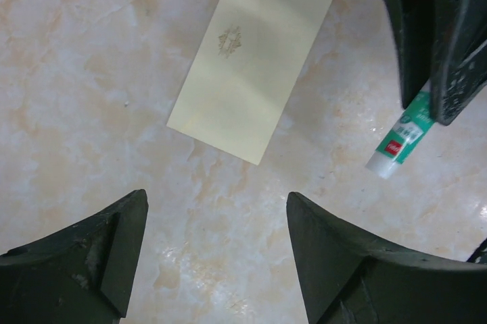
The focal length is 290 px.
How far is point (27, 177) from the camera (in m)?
0.336
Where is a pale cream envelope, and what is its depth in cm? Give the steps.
Pixel: (262, 30)
Endpoints: (201, 42), (294, 83)
Apparent span = sqrt((294 - 201)^2 + (83 - 42)^2) = 102 px
True span ≈ 10.8 cm
Depth = focal length * true span / apparent span = 290 * 10.8 / 102 = 30.7 cm
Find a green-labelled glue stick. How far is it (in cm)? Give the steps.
Pixel: (413, 124)
Endpoints: (376, 174), (429, 103)
Apparent span = sqrt((429 - 376)^2 + (174 - 103)^2) = 89 px
True span ≈ 5.6 cm
Depth = focal length * true span / apparent span = 290 * 5.6 / 89 = 18.2 cm
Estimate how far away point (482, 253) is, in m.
0.309
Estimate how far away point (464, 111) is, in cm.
30.3
